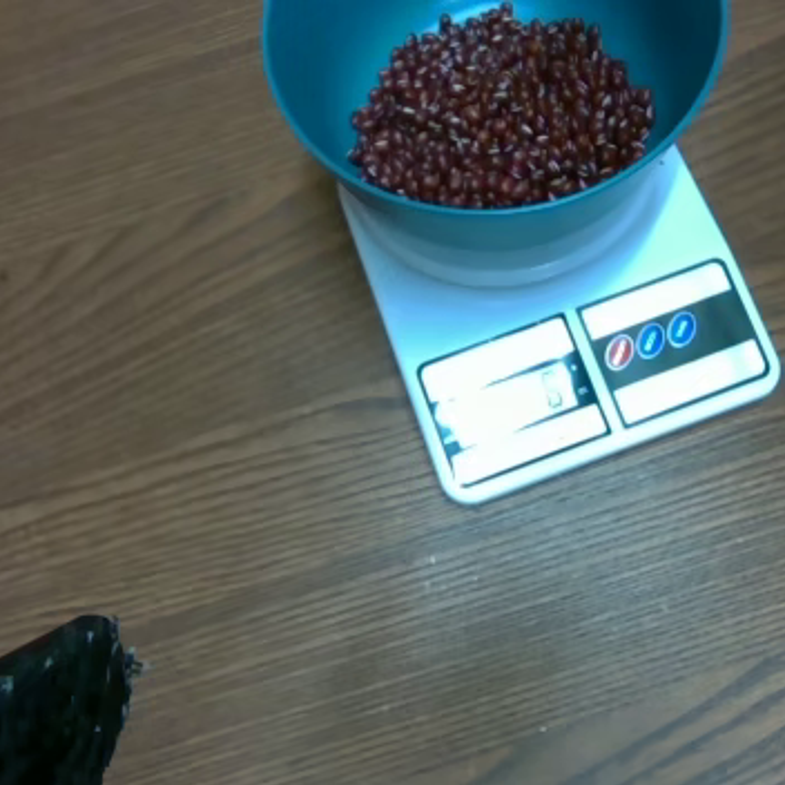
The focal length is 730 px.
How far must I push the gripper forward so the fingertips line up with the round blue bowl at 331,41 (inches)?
Looking down the gripper's axis, the fingertips are behind the round blue bowl at 331,41 by 10.3 in.

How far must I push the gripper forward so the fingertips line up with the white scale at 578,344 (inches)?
Looking down the gripper's axis, the fingertips are behind the white scale at 578,344 by 8.6 in.

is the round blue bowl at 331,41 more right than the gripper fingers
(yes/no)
no

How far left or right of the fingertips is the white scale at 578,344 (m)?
The TCP must translate sideways to align with the white scale at 578,344, by 0.042 m to the right.

